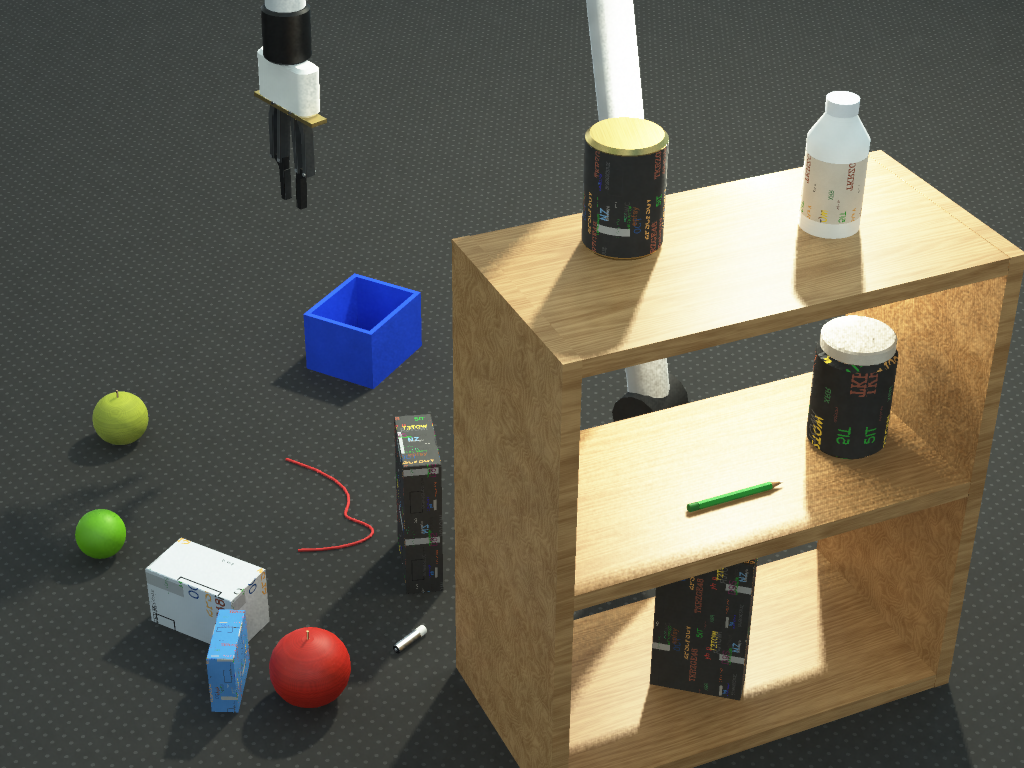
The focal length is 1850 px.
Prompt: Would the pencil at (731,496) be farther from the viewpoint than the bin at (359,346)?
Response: no

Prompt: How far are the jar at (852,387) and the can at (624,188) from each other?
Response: about 0.33m

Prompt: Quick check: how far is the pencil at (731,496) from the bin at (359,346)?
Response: about 0.76m

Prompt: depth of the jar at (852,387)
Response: about 1.78m

